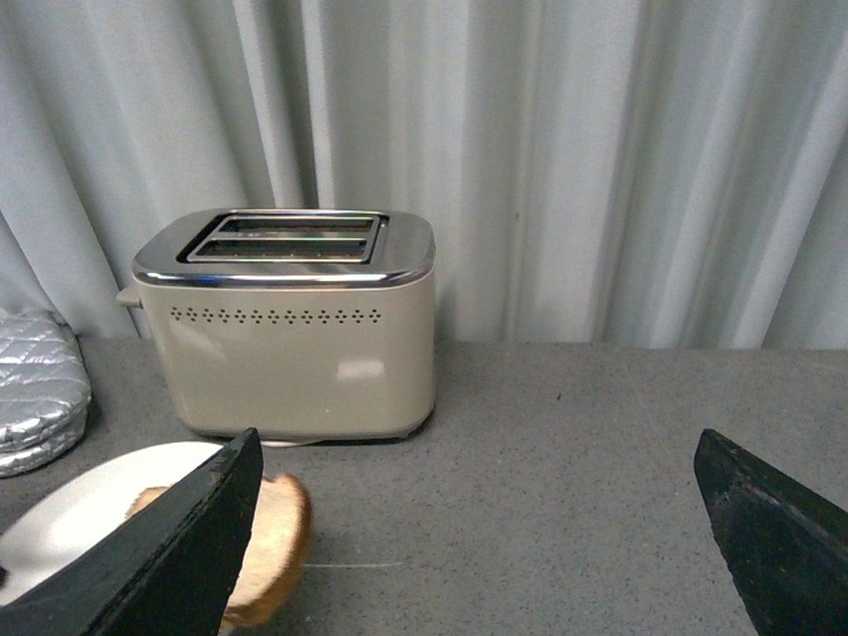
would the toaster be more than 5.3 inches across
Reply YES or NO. YES
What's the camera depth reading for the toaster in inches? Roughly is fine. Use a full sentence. Along the camera's viewing axis, the toaster is 16 inches out.
